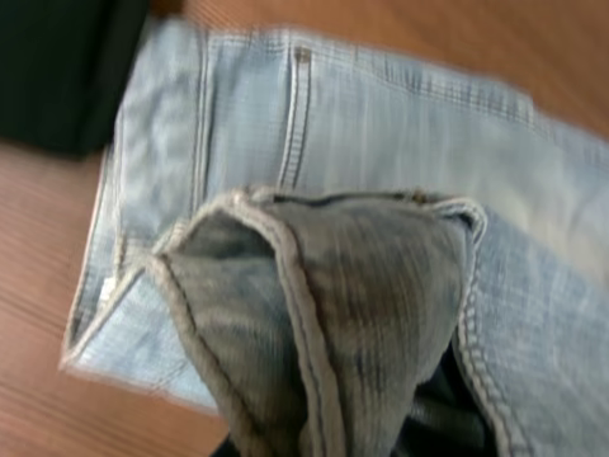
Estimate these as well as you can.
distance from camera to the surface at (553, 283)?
30.7 centimetres.

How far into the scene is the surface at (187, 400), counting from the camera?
24.1 centimetres.

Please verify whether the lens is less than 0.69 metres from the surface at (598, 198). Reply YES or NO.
YES.

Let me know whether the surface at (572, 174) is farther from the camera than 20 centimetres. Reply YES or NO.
YES.

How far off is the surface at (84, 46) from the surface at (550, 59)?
29.4 centimetres.

